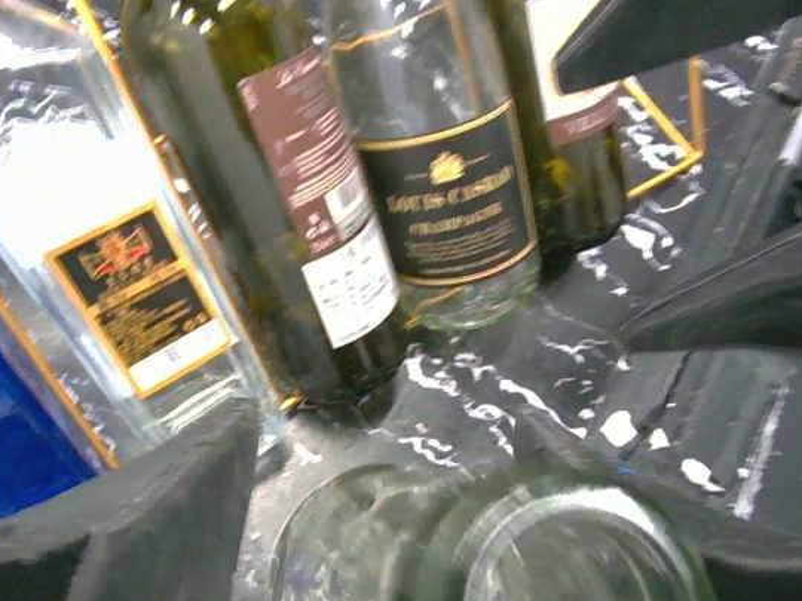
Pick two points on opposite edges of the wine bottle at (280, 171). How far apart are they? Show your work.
Real span ≈ 6.8 cm
Endpoints: (204, 206), (350, 139)
Span in the image = √((350 - 204)² + (206 - 139)²) = 161 px
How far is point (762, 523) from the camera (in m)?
0.380
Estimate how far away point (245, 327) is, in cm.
29.2
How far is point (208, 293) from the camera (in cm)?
26.6
